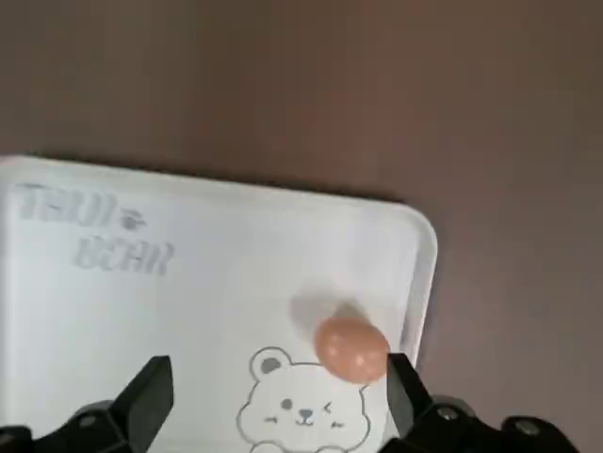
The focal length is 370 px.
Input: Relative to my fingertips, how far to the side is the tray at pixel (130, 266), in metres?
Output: 0.112 to the left
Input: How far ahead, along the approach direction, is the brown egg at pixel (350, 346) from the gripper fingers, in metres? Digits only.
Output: 0.089
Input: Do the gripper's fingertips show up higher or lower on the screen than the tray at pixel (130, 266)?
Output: lower
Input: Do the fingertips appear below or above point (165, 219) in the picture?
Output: below
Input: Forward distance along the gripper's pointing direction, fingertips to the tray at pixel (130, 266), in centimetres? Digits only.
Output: 10.1
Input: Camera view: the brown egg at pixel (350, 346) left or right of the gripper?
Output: right
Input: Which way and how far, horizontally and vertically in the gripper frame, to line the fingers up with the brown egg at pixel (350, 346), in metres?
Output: 0.041 to the right / 0.037 down
